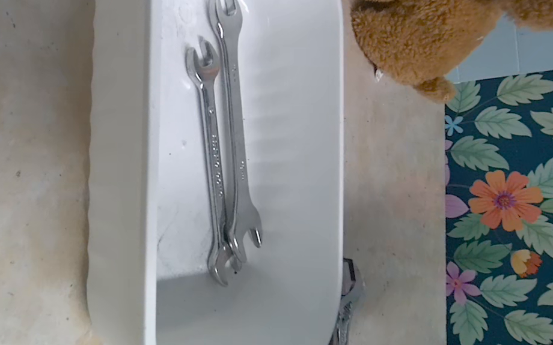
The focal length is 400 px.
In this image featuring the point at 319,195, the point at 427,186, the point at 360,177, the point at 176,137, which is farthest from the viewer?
the point at 427,186

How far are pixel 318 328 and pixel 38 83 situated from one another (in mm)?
198

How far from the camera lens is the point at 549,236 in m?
0.735

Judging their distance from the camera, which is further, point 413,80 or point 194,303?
point 413,80

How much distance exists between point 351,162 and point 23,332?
355mm

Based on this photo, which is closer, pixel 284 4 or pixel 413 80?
pixel 284 4

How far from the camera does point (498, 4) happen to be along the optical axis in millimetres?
412

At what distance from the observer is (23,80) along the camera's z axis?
0.160 m

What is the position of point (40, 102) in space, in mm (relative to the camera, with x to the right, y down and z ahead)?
(-110, -31, 168)

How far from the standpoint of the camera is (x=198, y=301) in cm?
25.0

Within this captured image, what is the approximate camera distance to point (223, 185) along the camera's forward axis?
265 millimetres

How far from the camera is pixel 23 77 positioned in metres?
0.160

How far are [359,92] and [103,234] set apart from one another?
35.9cm

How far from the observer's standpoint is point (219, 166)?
0.859 ft

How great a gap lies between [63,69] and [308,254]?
175 millimetres

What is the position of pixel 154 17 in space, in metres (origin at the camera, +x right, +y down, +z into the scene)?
(-0.046, -0.055, 0.144)

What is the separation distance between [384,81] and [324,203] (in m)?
0.315

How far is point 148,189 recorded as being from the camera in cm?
14.1

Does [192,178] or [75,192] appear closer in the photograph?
[75,192]

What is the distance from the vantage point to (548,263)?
0.735m

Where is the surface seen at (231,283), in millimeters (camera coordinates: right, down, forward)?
(-32, 69, 271)

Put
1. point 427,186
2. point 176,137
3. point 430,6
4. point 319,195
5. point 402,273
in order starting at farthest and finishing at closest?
point 427,186, point 402,273, point 430,6, point 319,195, point 176,137

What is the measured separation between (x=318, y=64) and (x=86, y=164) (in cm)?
15.4
